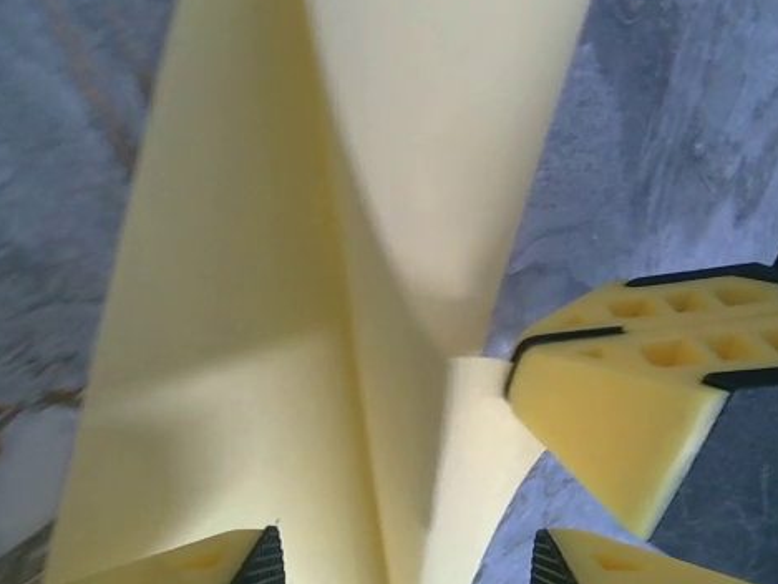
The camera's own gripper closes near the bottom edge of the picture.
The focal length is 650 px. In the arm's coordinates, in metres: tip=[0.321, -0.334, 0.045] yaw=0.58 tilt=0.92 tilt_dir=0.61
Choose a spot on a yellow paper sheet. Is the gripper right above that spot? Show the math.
Yellow paper sheet: at (359, 82)
Going straight down, the gripper lands at: (265, 483)
Gap right in the image ≈ 0.023 m
Gap up in the image ≈ 0.063 m
Image right, in the arm's axes = (cos(yaw), sin(yaw)) = (cos(0.58), sin(0.58)) = (0.836, 0.548)
Image up, in the arm's axes = (-sin(yaw), cos(yaw)) = (-0.548, 0.836)
Move = gap right × image right + gap up × image up = 0.023 × (0.836, 0.548) + 0.063 × (-0.548, 0.836) = (-0.015, 0.065) m
New position = tip + move = (0.321, -0.334) + (-0.015, 0.065) = (0.306, -0.269) m
Distance to move = √((-0.015)² + 0.065²) = 0.067 m
Lined up (within 0.02 m)? 0.067 ≥ 0.02, so no
